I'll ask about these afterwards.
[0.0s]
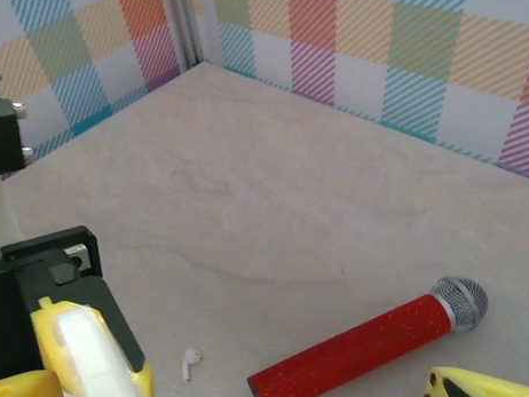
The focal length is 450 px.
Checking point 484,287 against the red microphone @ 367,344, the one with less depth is the red microphone @ 367,344.
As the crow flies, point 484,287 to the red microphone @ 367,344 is 157 millimetres.
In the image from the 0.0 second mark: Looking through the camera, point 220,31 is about 846 millimetres away.
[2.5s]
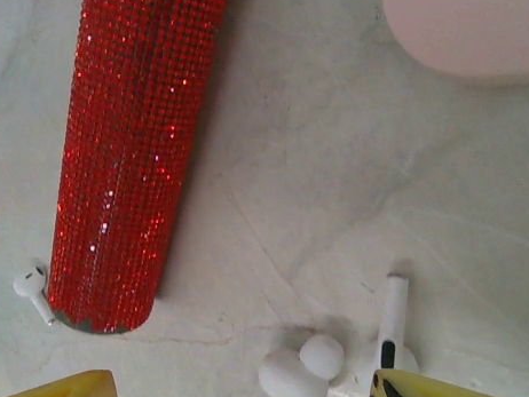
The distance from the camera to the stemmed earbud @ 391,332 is 116 millimetres.
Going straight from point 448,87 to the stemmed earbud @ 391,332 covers 62 millimetres.
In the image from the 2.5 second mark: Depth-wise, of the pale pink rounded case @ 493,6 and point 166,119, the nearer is the pale pink rounded case @ 493,6.
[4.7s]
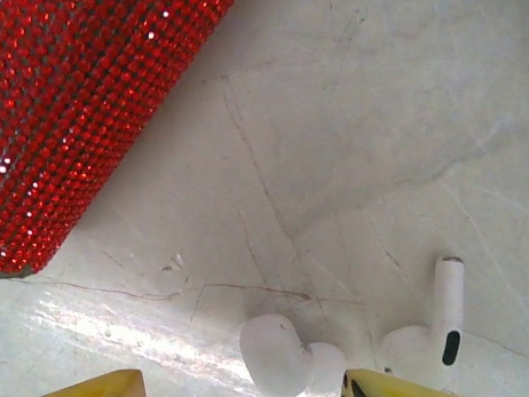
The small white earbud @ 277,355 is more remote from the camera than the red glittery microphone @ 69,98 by 30 millimetres.
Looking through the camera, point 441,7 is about 103 millimetres away.
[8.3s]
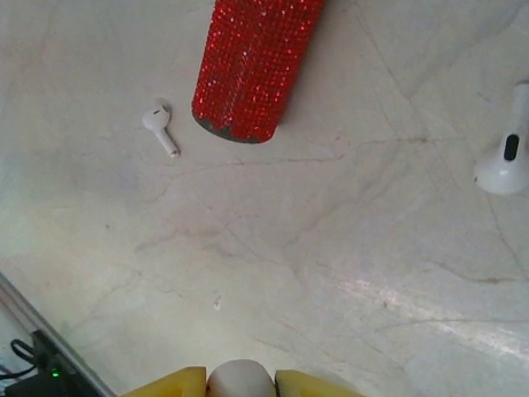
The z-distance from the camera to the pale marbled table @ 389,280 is 185 millimetres.
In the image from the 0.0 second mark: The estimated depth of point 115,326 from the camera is 136 millimetres.
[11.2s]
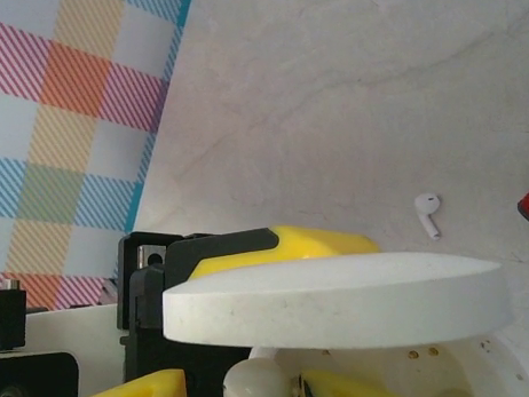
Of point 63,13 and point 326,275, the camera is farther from point 63,13.
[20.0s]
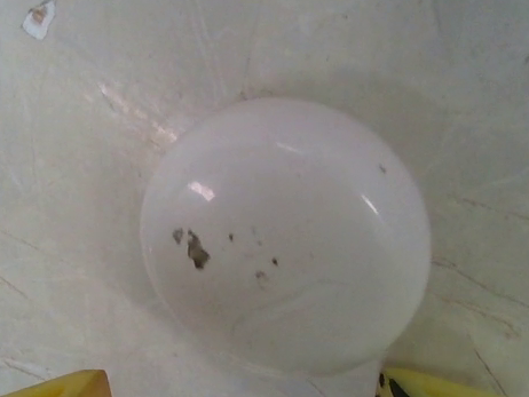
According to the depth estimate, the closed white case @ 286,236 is 66 millimetres from the camera.
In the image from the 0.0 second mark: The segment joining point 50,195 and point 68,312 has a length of 577 millimetres.
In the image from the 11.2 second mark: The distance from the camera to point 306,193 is 427 millimetres.
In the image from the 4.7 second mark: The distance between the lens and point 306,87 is 108 millimetres.
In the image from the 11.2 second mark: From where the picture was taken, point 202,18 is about 627 millimetres away.
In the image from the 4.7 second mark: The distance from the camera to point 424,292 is 112 millimetres.
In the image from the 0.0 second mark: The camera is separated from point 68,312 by 130 millimetres.
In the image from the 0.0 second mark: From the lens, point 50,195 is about 645 millimetres away.
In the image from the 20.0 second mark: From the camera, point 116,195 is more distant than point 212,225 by 28 millimetres.
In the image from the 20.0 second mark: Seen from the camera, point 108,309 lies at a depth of 110 millimetres.
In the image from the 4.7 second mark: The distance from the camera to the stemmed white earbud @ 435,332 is 105 millimetres.
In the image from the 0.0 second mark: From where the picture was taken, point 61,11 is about 712 millimetres away.
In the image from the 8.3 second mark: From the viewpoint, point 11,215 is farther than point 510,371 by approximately 382 millimetres.
